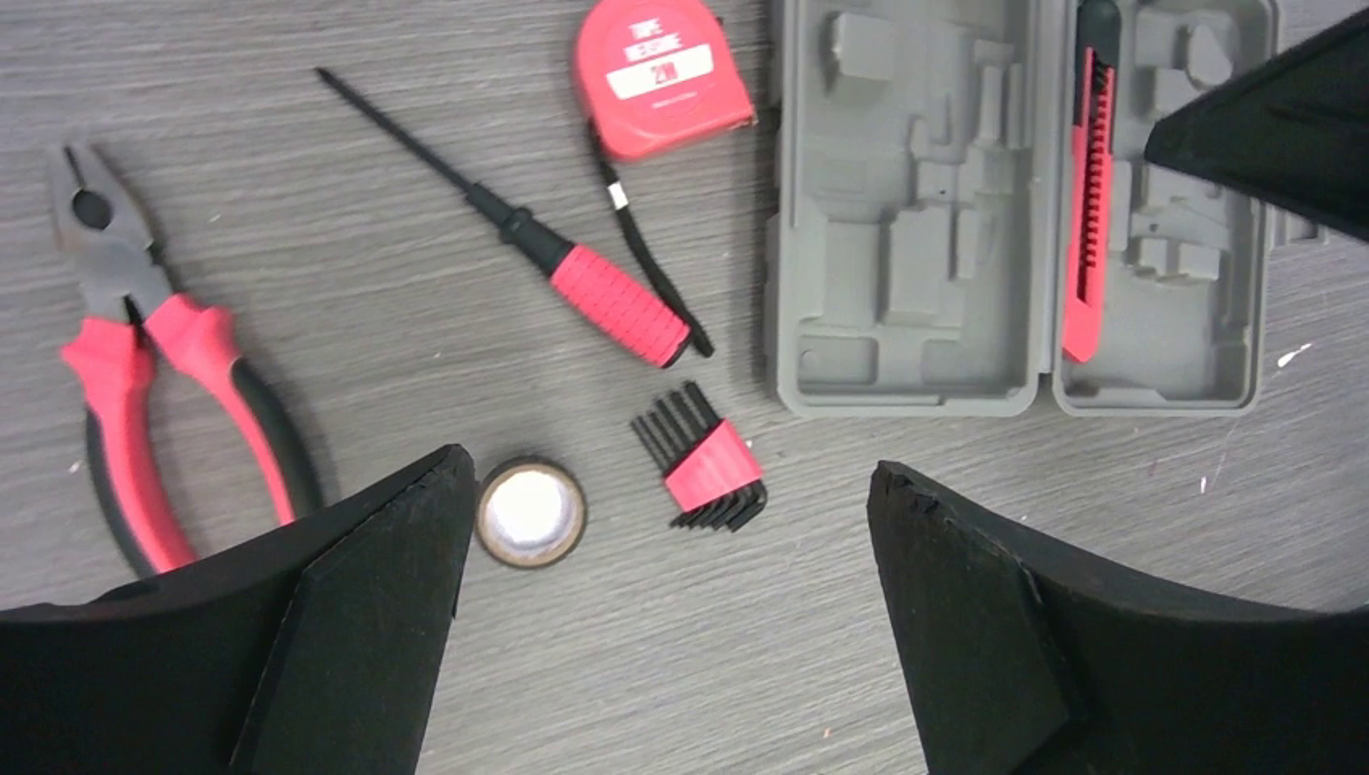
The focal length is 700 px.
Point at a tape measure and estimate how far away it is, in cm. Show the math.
Location: (657, 81)
Opposite edges: (580, 92), (726, 46)
Apparent size = √((726 - 580)² + (92 - 46)²) = 153 px
Real size ≈ 5.8 cm
Depth = focal length · real size / apparent size = 700 · 5.8 / 153 = 26.5 cm
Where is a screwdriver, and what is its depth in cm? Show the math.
Location: (596, 286)
Opposite edges: (345, 101), (681, 352)
Apparent size = √((681 - 345)² + (352 - 101)²) = 419 px
Real size ≈ 15.0 cm
Depth = focal length · real size / apparent size = 700 · 15.0 / 419 = 25.1 cm
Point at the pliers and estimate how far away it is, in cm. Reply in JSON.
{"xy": [139, 310], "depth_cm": 22.2}
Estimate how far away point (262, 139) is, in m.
0.24
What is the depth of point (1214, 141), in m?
0.21
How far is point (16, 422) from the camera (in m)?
0.23
